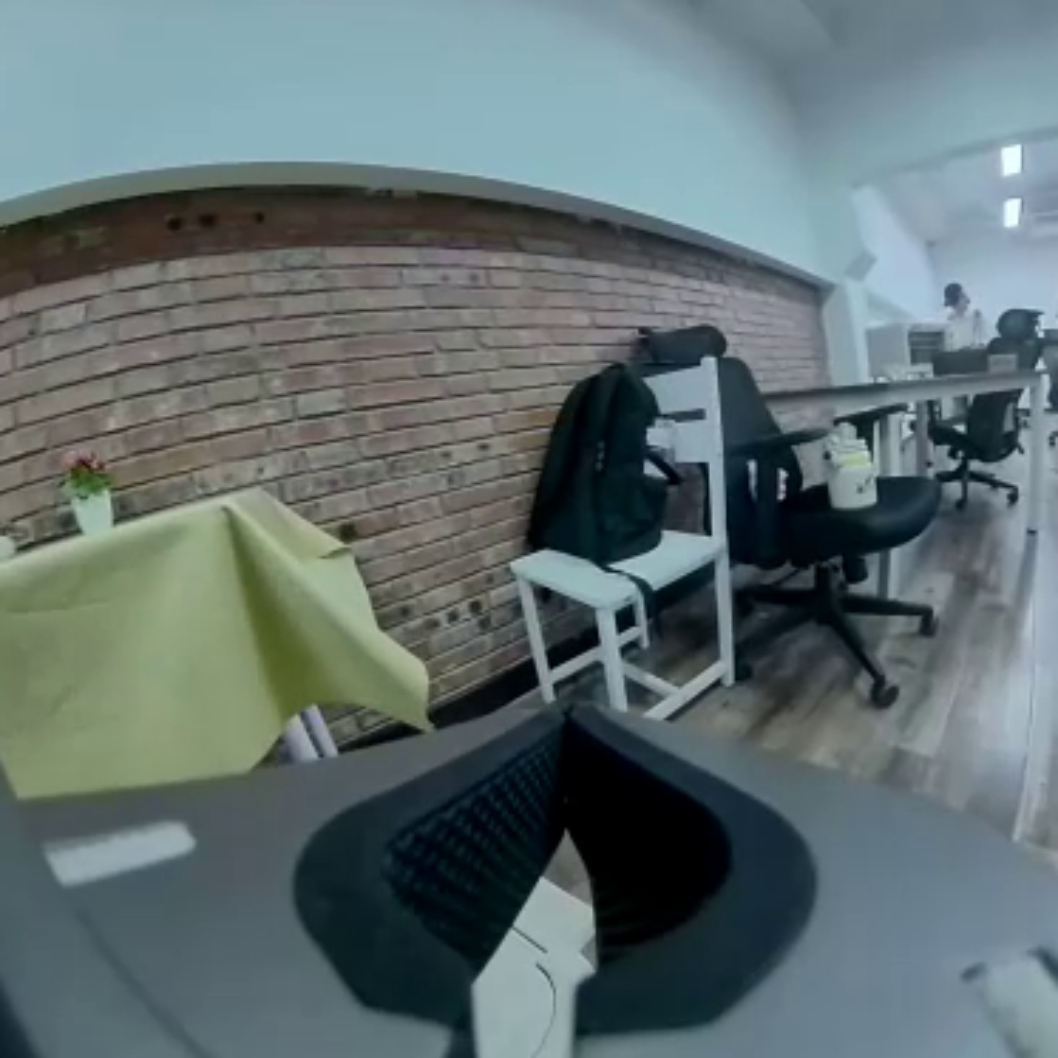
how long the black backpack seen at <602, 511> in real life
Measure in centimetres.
46.5 centimetres.

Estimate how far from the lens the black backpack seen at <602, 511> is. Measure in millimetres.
983 millimetres.

